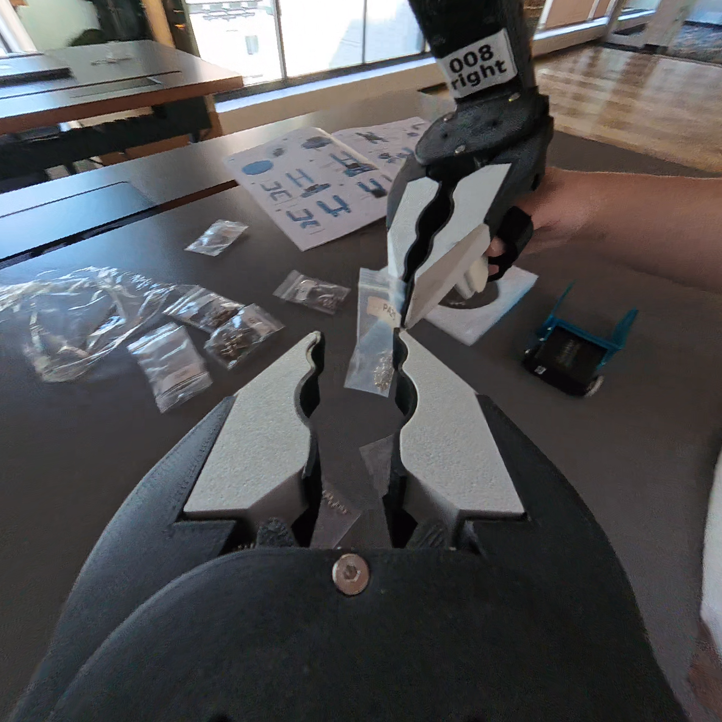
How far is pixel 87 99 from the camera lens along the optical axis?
0.856 metres

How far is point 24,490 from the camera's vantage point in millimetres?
187

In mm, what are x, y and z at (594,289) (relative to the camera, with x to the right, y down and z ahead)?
(244, -75, 320)

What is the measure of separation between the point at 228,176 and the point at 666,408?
56.6 centimetres

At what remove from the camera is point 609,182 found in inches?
8.12

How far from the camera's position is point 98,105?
857mm

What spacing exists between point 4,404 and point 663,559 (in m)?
0.443

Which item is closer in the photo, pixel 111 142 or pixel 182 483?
pixel 182 483

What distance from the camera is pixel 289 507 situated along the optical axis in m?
0.071

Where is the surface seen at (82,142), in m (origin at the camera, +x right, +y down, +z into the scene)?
(-0.844, -0.663, 0.926)

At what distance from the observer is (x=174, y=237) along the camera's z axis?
0.352m

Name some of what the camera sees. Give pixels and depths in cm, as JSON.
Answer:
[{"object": "printed sheet", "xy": [311, 186], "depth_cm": 42.4}, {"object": "small bag", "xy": [377, 343], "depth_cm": 14.6}, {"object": "dark tabletop", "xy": [115, 450], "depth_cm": 20.4}]

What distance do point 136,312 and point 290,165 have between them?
1.058 ft

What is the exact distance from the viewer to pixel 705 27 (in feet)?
16.312

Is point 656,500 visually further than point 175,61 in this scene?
No

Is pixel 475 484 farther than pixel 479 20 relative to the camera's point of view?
No

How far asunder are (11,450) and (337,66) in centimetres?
495.6

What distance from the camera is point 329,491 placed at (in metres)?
0.193
